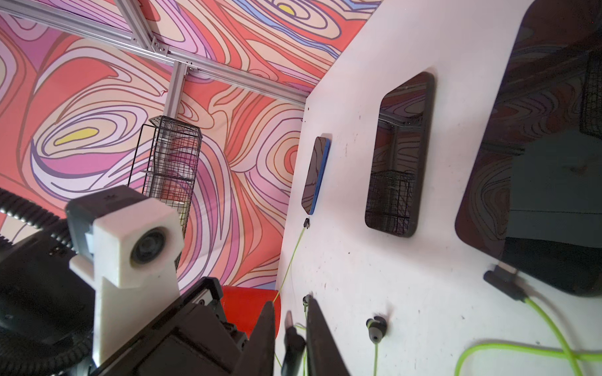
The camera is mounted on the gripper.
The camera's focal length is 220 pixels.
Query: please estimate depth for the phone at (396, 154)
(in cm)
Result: 24
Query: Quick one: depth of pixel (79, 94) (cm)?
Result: 56
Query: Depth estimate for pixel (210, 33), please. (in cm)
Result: 54
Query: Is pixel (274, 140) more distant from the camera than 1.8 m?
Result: No
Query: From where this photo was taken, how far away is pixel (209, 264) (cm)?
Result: 64
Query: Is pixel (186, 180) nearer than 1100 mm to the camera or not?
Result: Yes
